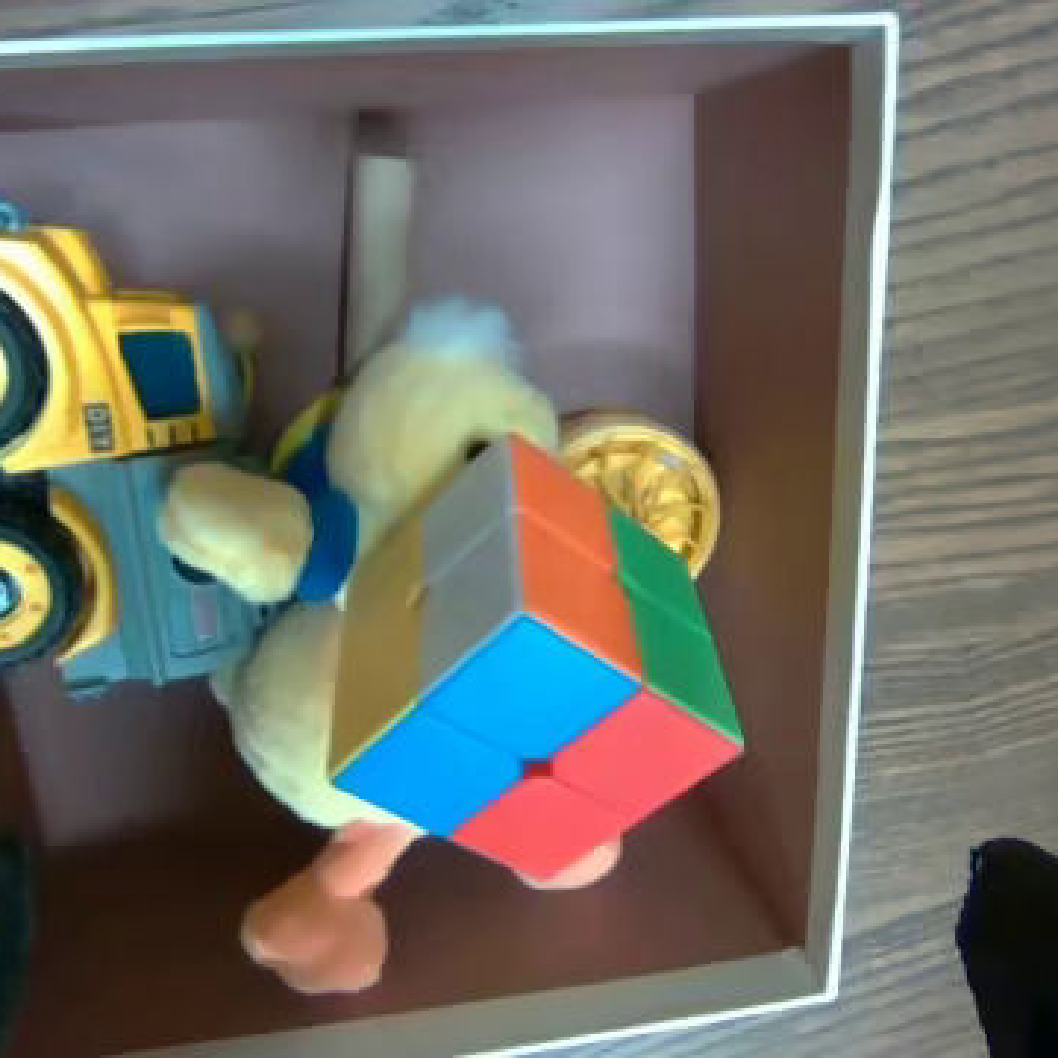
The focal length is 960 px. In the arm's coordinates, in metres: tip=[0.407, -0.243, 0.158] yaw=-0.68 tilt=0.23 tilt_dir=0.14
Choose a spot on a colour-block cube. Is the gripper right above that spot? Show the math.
Colour-block cube: at (536, 709)
Spot straight below the gripper: (440, 649)
Error right in the image ≈ 0.014 m
Error up in the image ≈ -0.009 m
Image right, in the arm's axes = (cos(yaw), sin(yaw)) = (cos(-0.68), sin(-0.68)) = (0.778, -0.629)
Image up, in the arm's axes = (-sin(yaw), cos(yaw)) = (0.629, 0.778)
Move = error right × image right + error up × image up = 0.014 × (0.778, -0.629) + (-0.009) × (0.629, 0.778) = (0.005, -0.016) m
Goal = tip + move = (0.407, -0.243) + (0.005, -0.016) = (0.412, -0.259) m
Distance to move = √(0.005² + (-0.016)²) = 0.017 m
Lined up (within 0.02 m)? 0.017 < 0.02, so yes
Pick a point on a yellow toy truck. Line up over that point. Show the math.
Yellow toy truck: at (51, 380)
Spot straight below the gripper: (440, 649)
Error right in the image ≈ -0.067 m
Error up in the image ≈ 0.035 m
Image right, in the arm's axes = (cos(yaw), sin(yaw)) = (cos(-0.68), sin(-0.68)) = (0.778, -0.629)
Image up, in the arm's axes = (-sin(yaw), cos(yaw)) = (0.629, 0.778)
Move = error right × image right + error up × image up = -0.067 × (0.778, -0.629) + 0.035 × (0.629, 0.778) = (-0.030, 0.069) m
Goal = tip + move = (0.407, -0.243) + (-0.030, 0.069) = (0.377, -0.174) m
Distance to move = √((-0.030)² + 0.069²) = 0.075 m
Already lined up (within 0.02 m)? 0.075 ≥ 0.02, so no
